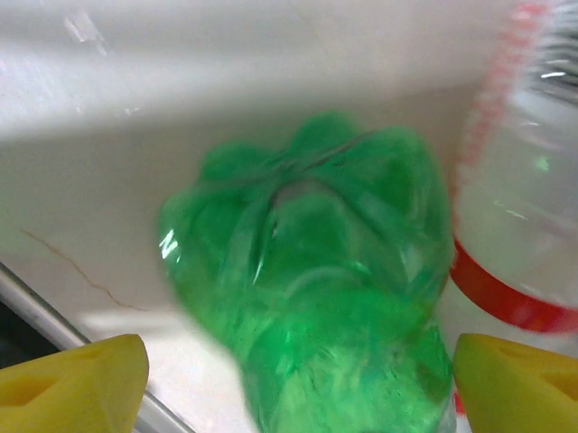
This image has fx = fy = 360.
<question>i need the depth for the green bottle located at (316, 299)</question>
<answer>approx. 94 millimetres</answer>
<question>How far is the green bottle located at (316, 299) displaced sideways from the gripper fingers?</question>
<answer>right 6 millimetres</answer>
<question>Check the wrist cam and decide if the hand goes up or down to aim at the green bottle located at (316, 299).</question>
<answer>up</answer>
